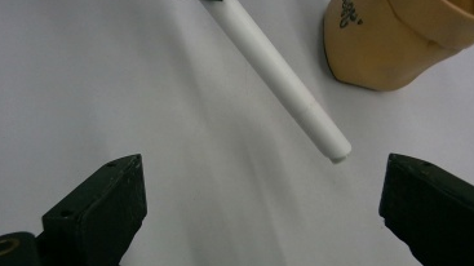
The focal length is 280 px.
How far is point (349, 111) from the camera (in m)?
0.19
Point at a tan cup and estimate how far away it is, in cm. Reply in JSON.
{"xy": [394, 32], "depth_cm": 15.0}
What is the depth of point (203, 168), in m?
0.15
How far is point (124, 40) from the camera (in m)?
0.16
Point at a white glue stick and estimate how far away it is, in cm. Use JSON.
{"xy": [226, 10], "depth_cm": 11.4}
